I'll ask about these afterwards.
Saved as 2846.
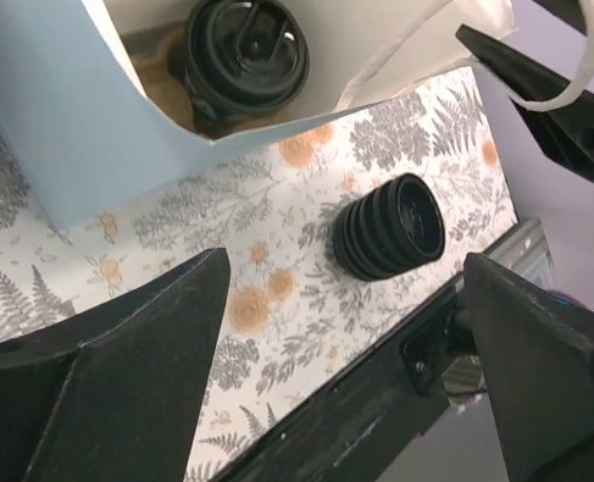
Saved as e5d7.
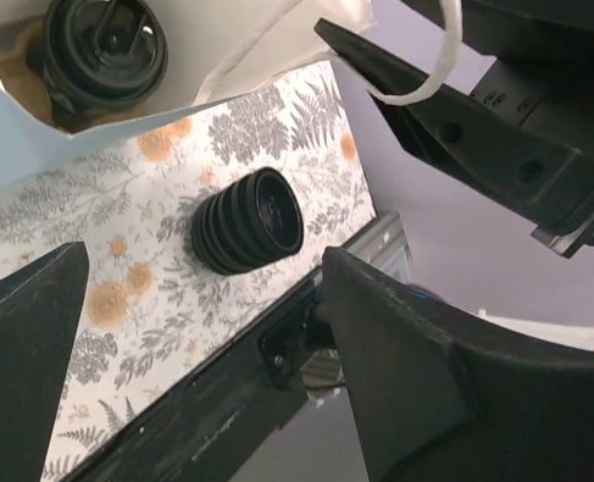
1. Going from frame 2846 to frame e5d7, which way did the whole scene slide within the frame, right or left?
Left.
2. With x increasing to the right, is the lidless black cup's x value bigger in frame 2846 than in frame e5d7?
Yes.
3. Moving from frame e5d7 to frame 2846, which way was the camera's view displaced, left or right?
Left.
